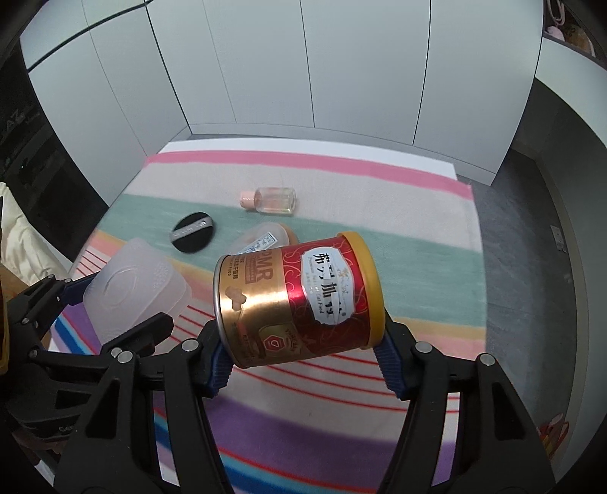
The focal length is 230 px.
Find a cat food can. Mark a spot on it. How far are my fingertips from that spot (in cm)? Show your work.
Where the fingertips would meet: at (305, 304), depth ≈ 12.9 cm
Cat food can: at (310, 299), depth ≈ 7.9 cm
Ahead = object depth - fingertip depth = 7.9 - 12.9 = -5.0 cm
Right of the fingertips ≈ 0.1 cm
Down from the fingertips ≈ -1.6 cm
Distance = √(ahead² + right² + down²) = √((-5.0)² + 0.1² + (-1.6)²) = 5.3 cm
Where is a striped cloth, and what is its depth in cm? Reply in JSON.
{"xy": [317, 424], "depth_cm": 14.0}
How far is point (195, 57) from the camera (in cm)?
84.4
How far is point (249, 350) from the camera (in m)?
0.079
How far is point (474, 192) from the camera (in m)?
0.830
